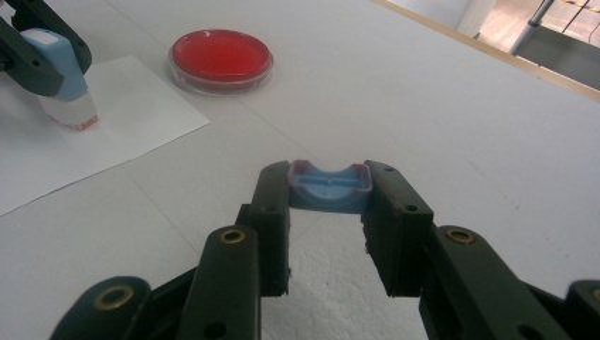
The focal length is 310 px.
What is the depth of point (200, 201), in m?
0.162
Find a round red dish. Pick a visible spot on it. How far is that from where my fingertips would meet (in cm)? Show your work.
Where the fingertips would meet: pixel (323, 187), depth ≈ 11.2 cm
Round red dish: pixel (221, 60), depth ≈ 23.6 cm
Forward = object depth - fingertip depth = 23.6 - 11.2 = 12.4 cm
Right of the fingertips ≈ -6.9 cm
Down from the fingertips ≈ -9.0 cm
Distance = √(forward² + right² + down²) = √(12.4² + (-6.9)² + (-9.0)²) = 16.8 cm
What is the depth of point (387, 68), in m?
0.295
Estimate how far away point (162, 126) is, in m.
0.195
